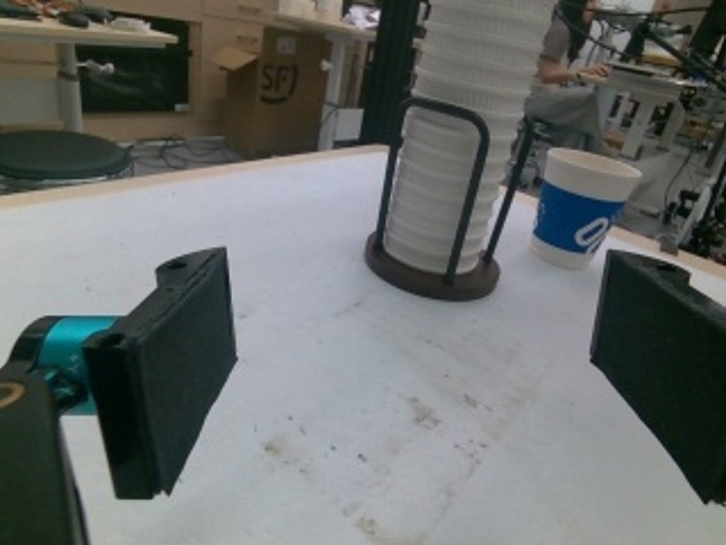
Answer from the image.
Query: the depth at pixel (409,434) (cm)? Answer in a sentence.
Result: I'd say 23.0 cm.
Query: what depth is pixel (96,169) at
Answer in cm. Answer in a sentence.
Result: Pixel (96,169) sits about 105.6 cm away.
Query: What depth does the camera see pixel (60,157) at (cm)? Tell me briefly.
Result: Depth: 106.6 cm.
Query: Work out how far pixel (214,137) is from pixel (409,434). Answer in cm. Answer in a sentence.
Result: My estimate is 298.0 cm.
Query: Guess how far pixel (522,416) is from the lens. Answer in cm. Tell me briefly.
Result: Somewhere near 25.5 cm.
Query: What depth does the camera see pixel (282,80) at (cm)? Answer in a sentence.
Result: I'd say 258.6 cm.
